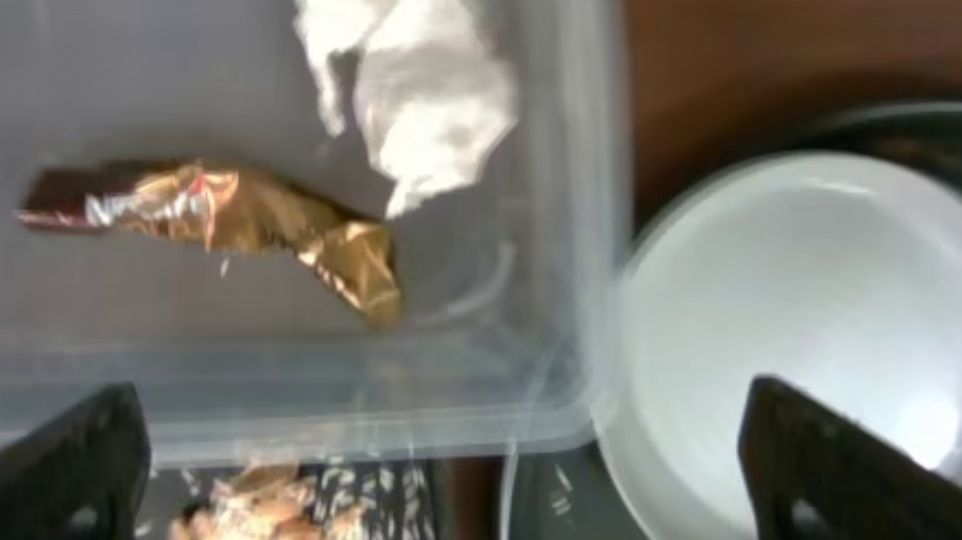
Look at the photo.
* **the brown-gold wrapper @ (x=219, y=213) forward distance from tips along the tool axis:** 0.171 metres.
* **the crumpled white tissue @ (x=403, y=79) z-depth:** 0.267 metres.
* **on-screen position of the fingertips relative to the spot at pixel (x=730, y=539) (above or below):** Above.
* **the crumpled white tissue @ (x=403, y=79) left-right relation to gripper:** Left.
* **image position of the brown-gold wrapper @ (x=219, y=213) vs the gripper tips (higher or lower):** Higher.
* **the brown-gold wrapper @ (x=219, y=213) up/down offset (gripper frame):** Down: 0.066 metres.
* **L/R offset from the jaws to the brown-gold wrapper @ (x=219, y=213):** Left: 0.090 metres.
